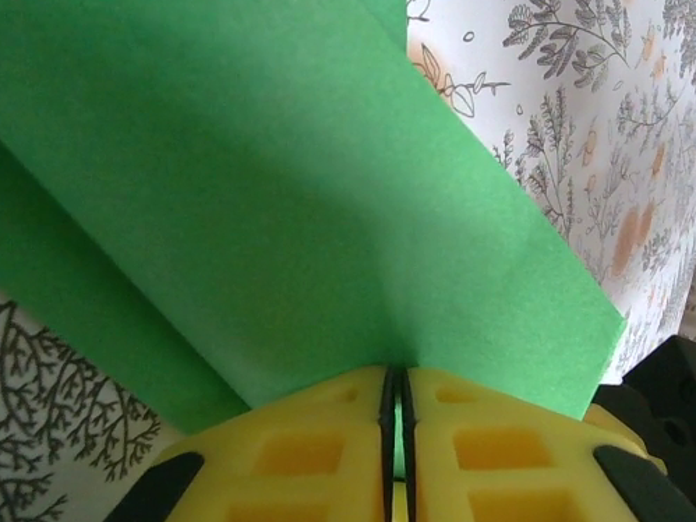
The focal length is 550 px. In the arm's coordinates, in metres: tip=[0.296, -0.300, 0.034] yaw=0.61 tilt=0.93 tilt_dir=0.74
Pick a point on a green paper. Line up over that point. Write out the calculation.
Green paper: pixel (142, 30)
Going straight down, the gripper lands at: (320, 352)
Error right in the image ~ -0.028 m
Error up in the image ~ 0.061 m
Image right, in the arm's axes = (cos(yaw), sin(yaw)) = (cos(0.61), sin(0.61)) = (0.820, 0.573)
Image up, in the arm's axes = (-sin(yaw), cos(yaw)) = (-0.573, 0.820)
Move = error right * image right + error up * image up = -0.028 * (0.820, 0.573) + 0.061 * (-0.573, 0.820) = (-0.058, 0.034) m
New position = tip + move = (0.296, -0.300) + (-0.058, 0.034) = (0.238, -0.266) m
Distance to move = sqrt((-0.058)**2 + 0.034**2) = 0.067 m
Lined up to begin with (within 0.02 m)? 0.067 >= 0.02, so no
